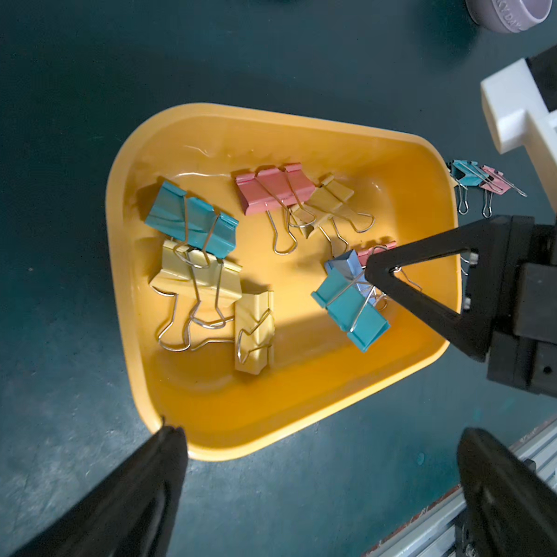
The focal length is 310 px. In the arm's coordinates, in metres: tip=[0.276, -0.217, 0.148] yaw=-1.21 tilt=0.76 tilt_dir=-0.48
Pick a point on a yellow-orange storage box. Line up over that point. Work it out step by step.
Yellow-orange storage box: at (282, 414)
Where the gripper would land: (204, 354)
Offset right in the picture ≈ 0.030 m
Offset up in the picture ≈ -0.026 m
Picture right, in the arm's axes = (cos(yaw), sin(yaw)) = (cos(-1.21), sin(-1.21)) = (0.353, -0.936)
Picture up, in the arm's axes = (-sin(yaw), cos(yaw)) = (0.936, 0.353)
Move = offset right × picture right + offset up × picture up = 0.030 × (0.353, -0.936) + (-0.026) × (0.936, 0.353) = (-0.014, -0.037) m
New position = tip + move = (0.276, -0.217) + (-0.014, -0.037) = (0.262, -0.254) m
Distance to move = √((-0.014)² + (-0.037)²) = 0.040 m
Lined up already (within 0.02 m)? 0.040 ≥ 0.02, so no
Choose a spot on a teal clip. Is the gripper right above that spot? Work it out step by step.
Teal clip: at (350, 309)
Where the gripper would land: (204, 354)
Offset right in the picture ≈ 0.073 m
Offset up in the picture ≈ 0.029 m
Picture right, in the arm's axes = (cos(yaw), sin(yaw)) = (cos(-1.21), sin(-1.21)) = (0.353, -0.936)
Picture up, in the arm's axes = (-sin(yaw), cos(yaw)) = (0.936, 0.353)
Move = offset right × picture right + offset up × picture up = 0.073 × (0.353, -0.936) + 0.029 × (0.936, 0.353) = (0.053, -0.058) m
New position = tip + move = (0.276, -0.217) + (0.053, -0.058) = (0.329, -0.275) m
Distance to move = √(0.053² + (-0.058)²) = 0.079 m
Lined up (within 0.02 m)? 0.079 ≥ 0.02, so no
